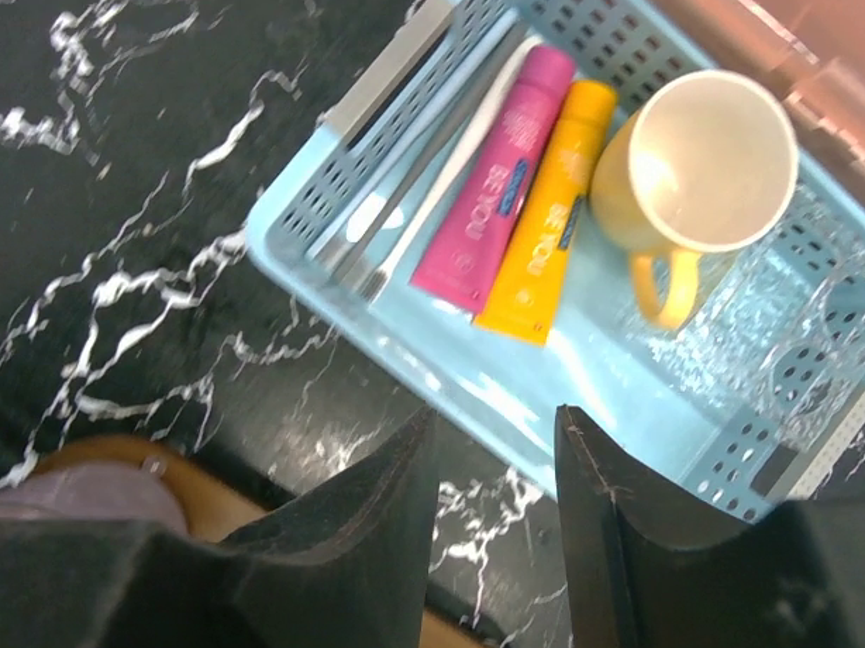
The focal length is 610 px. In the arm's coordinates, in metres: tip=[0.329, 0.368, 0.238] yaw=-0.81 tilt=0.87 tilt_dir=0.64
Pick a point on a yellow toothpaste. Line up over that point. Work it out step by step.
Yellow toothpaste: pixel (548, 220)
Spot straight below the gripper: (447, 366)
Error right in the picture ≈ 0.056 m
Error up in the picture ≈ 0.082 m
Picture right, in the arm's axes = (cos(yaw), sin(yaw)) = (cos(-0.81), sin(-0.81)) = (0.689, -0.724)
Picture up, in the arm's axes = (-sin(yaw), cos(yaw)) = (0.724, 0.689)
Move = error right × picture right + error up × picture up = 0.056 × (0.689, -0.724) + 0.082 × (0.724, 0.689) = (0.098, 0.016) m
Target = tip + move = (0.329, 0.368) + (0.098, 0.016) = (0.427, 0.384) m
Length of the move = √(0.098² + 0.016²) = 0.099 m
Lined up to begin with (within 0.02 m)? 0.099 ≥ 0.02, so no
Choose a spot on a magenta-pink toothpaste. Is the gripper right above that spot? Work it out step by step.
Magenta-pink toothpaste: pixel (493, 185)
Spot straight below the gripper: (447, 366)
Error right in the picture ≈ 0.025 m
Error up in the picture ≈ 0.100 m
Picture right, in the arm's axes = (cos(yaw), sin(yaw)) = (cos(-0.81), sin(-0.81)) = (0.689, -0.724)
Picture up, in the arm's axes = (-sin(yaw), cos(yaw)) = (0.724, 0.689)
Move = error right × picture right + error up × picture up = 0.025 × (0.689, -0.724) + 0.100 × (0.724, 0.689) = (0.090, 0.051) m
Target = tip + move = (0.329, 0.368) + (0.090, 0.051) = (0.419, 0.419) m
Length of the move = √(0.090² + 0.051²) = 0.103 m
Lined up (within 0.02 m)? 0.103 ≥ 0.02, so no
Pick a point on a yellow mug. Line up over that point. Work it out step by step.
Yellow mug: pixel (696, 169)
Spot straight below the gripper: (447, 366)
Error right in the picture ≈ 0.129 m
Error up in the picture ≈ 0.105 m
Picture right, in the arm's axes = (cos(yaw), sin(yaw)) = (cos(-0.81), sin(-0.81)) = (0.689, -0.724)
Picture up, in the arm's axes = (-sin(yaw), cos(yaw)) = (0.724, 0.689)
Move = error right × picture right + error up × picture up = 0.129 × (0.689, -0.724) + 0.105 × (0.724, 0.689) = (0.165, -0.021) m
Target = tip + move = (0.329, 0.368) + (0.165, -0.021) = (0.494, 0.347) m
Length of the move = √(0.165² + (-0.021)²) = 0.166 m
Lined up to begin with (within 0.02 m)? 0.166 ≥ 0.02, so no
